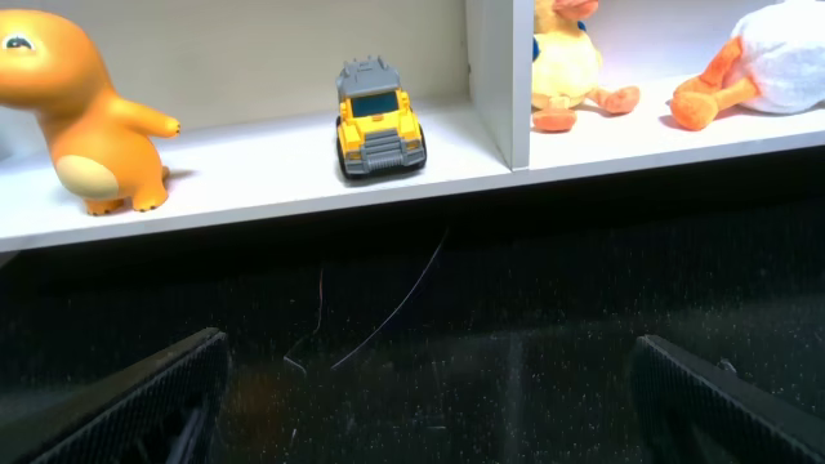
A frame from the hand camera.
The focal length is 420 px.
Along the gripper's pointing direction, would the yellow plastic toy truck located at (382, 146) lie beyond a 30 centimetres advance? No
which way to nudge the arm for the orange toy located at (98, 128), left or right For the orange toy located at (98, 128), it's left.
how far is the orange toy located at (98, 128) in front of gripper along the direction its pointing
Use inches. 7.9 inches more.
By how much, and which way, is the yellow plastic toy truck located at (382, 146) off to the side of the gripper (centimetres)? 2.8 centimetres to the left.
